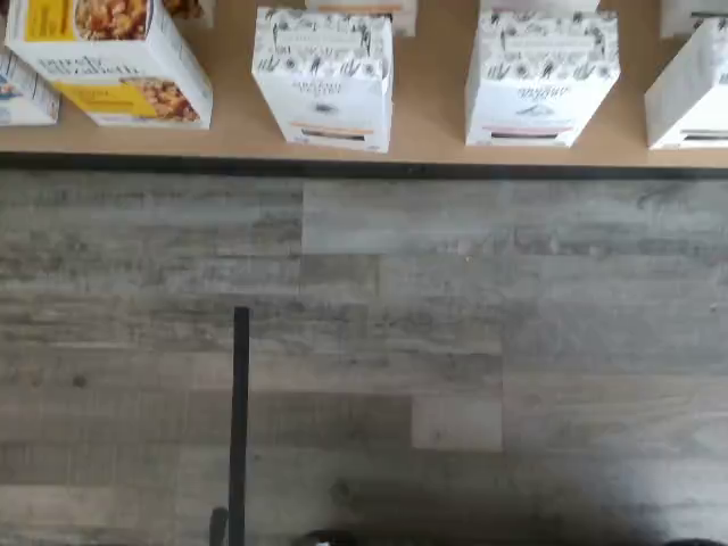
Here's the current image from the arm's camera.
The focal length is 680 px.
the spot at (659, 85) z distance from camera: 731 mm
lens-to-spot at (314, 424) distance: 818 mm
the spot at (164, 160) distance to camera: 826 mm
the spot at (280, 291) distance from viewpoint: 844 mm
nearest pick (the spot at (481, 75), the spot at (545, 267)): the spot at (481, 75)
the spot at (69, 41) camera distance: 611 mm
